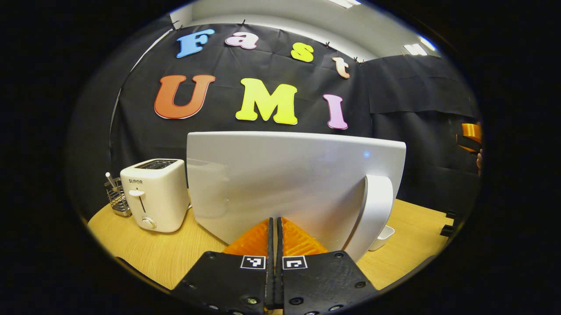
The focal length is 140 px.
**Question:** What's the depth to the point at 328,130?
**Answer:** 79.7cm

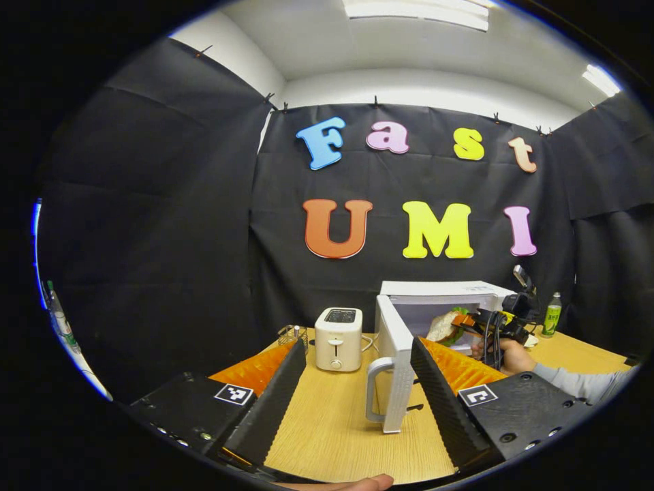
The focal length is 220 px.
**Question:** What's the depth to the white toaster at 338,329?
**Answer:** 47.9cm

